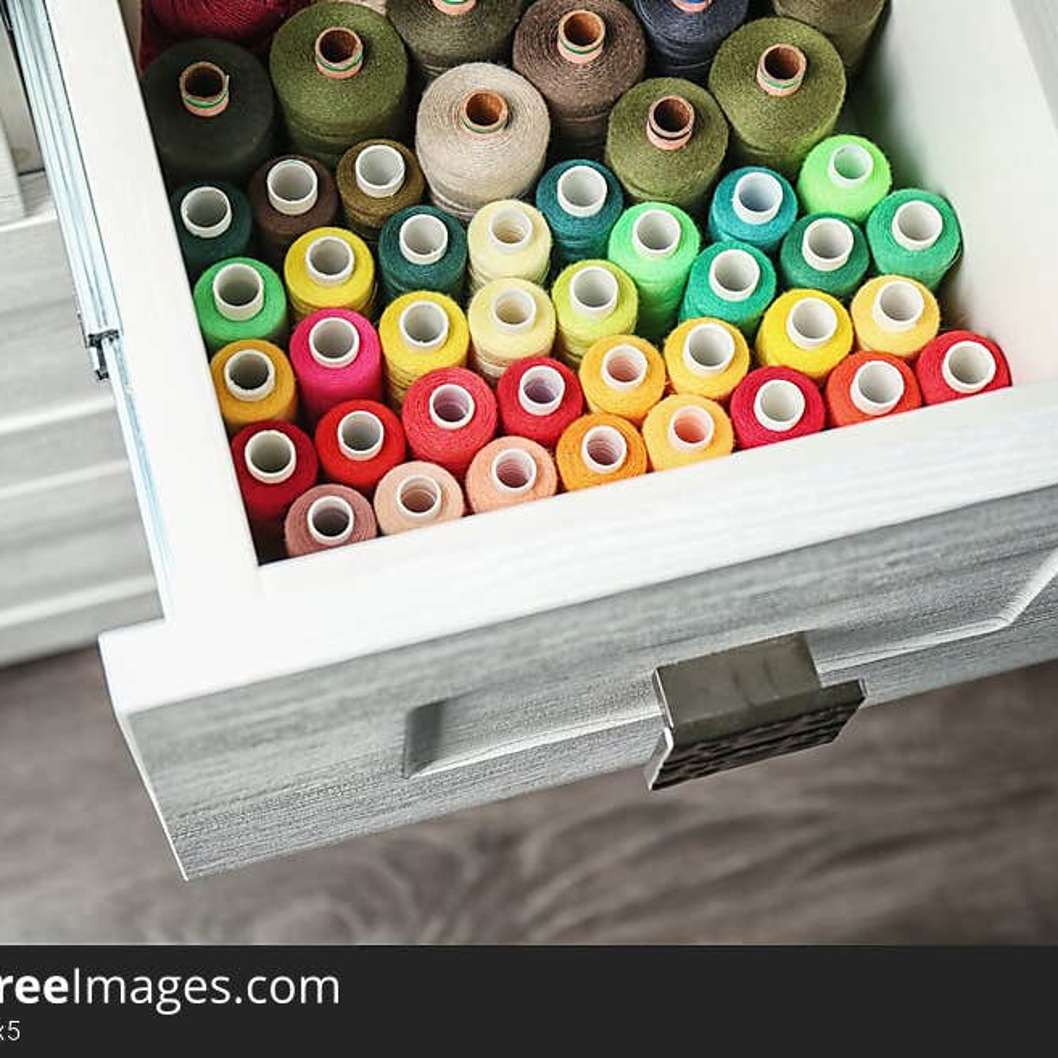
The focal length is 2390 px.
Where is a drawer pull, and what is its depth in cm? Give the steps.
Position in the image: (744, 709)
Edges: (661, 735), (859, 680)
Apparent size = sqrt((859 - 661)^2 + (735 - 680)^2) = 205 px
Physical size: about 8.3 cm
Depth = focal length * physical size / apparent size = 2390 * 8.3 / 205 = 96.8 cm
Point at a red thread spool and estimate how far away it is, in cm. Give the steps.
Position in the image: (272, 472)
Edges: (266, 537), (277, 422)
Apparent size = sqrt((277 - 266)^2 + (537 - 422)^2) = 116 px
Physical size: about 4.9 cm
Depth = focal length * physical size / apparent size = 2390 * 4.9 / 116 = 101.0 cm
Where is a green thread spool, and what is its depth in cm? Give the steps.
Position in the image: (772, 105)
Edges: (775, 18), (781, 173)
Apparent size = sqrt((781 - 775)^2 + (173 - 18)^2) = 155 px
Physical size: about 7.0 cm
Depth = focal length * physical size / apparent size = 2390 * 7.0 / 155 = 107.9 cm
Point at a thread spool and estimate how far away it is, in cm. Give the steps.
Position in the image: (480, 137)
Edges: (461, 218), (498, 66)
Apparent size = sqrt((498 - 461)^2 + (218 - 66)^2) = 156 px
Physical size: about 6.9 cm
Depth = focal length * physical size / apparent size = 2390 * 6.9 / 156 = 105.7 cm
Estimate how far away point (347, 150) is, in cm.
109.0
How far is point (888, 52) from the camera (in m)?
1.111
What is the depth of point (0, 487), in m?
1.258
